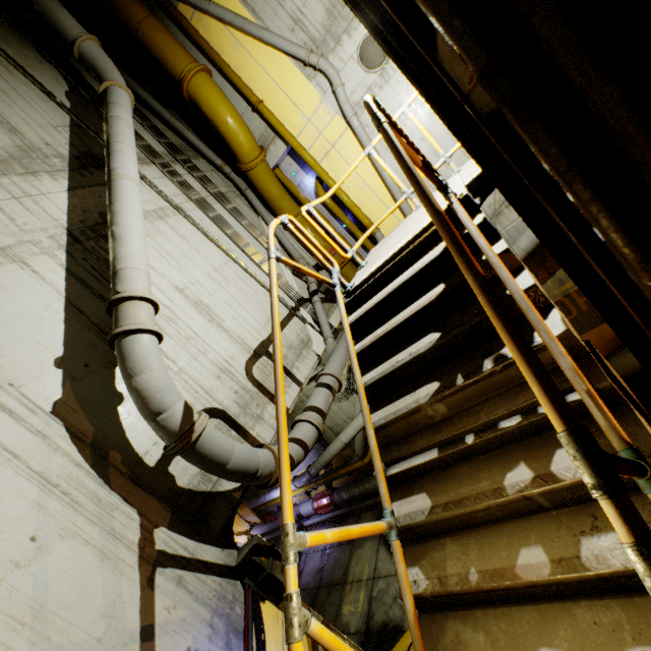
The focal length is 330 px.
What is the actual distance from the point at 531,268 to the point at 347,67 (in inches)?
288

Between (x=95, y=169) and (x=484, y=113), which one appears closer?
(x=484, y=113)

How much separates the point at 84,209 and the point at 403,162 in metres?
6.57

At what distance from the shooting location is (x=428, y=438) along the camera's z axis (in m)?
2.88

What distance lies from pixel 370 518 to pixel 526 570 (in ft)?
43.6

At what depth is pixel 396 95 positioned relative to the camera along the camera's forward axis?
27.2 ft

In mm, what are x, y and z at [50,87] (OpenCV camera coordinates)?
(-6221, -5370, 7359)

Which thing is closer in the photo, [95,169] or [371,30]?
[371,30]

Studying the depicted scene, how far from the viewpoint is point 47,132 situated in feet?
21.6

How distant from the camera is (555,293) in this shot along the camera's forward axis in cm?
939

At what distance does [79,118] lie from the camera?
23.7 ft

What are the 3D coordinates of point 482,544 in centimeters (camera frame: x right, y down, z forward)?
(113, 158, 235)

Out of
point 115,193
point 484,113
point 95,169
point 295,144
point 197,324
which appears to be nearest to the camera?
point 484,113

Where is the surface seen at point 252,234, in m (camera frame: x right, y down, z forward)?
(-2.10, -2.63, 9.41)

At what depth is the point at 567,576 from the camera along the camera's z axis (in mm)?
1867

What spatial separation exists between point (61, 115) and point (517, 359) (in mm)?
9952

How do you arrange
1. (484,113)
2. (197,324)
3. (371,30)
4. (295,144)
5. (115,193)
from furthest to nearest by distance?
1. (295,144)
2. (197,324)
3. (115,193)
4. (371,30)
5. (484,113)

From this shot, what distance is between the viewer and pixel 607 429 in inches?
70.7

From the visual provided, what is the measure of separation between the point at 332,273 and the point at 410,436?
234cm

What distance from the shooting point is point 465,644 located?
2195 millimetres

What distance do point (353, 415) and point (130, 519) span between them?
35.9ft

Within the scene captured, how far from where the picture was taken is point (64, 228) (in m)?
5.70

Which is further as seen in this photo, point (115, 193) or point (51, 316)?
point (115, 193)
